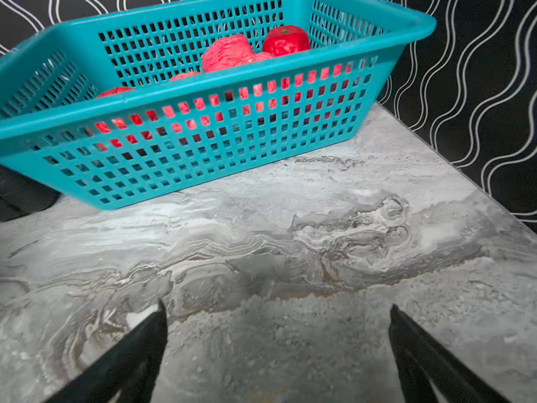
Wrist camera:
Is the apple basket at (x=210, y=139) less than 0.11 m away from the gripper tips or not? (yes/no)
no
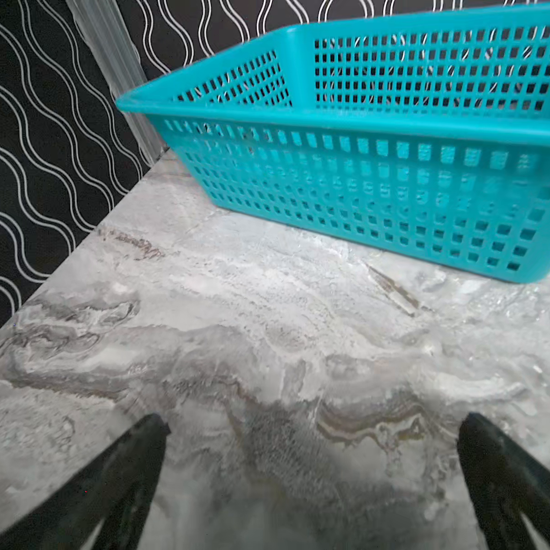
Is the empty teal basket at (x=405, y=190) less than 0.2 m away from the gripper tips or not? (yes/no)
yes
